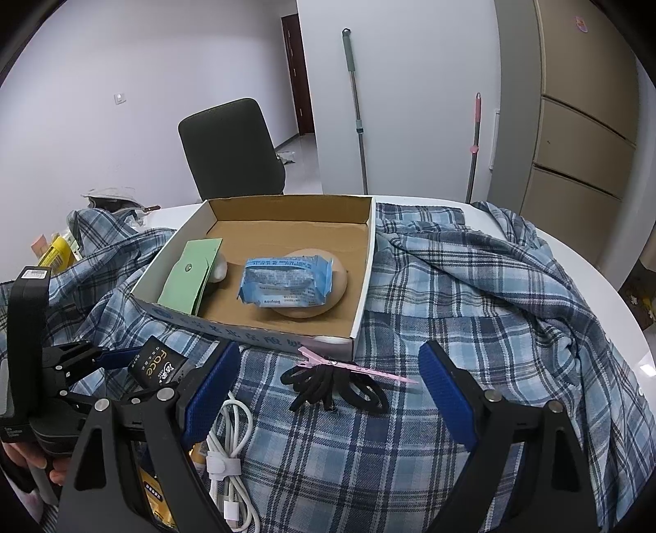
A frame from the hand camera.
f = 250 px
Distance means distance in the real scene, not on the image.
Compute the norm of the vector from point <237, 323> to point <197, 381>. A rough figure will do.
=> 16 centimetres
Of point <200, 83> and point <331, 68>, which sits deeper in the scene?
=> point <200, 83>
For point <197, 381> and point <237, 323>, whose distance to the camera is larger?
=> point <237, 323>
Tell me the distance between the camera and point <303, 444>. A rough figure will do.
=> 15 centimetres
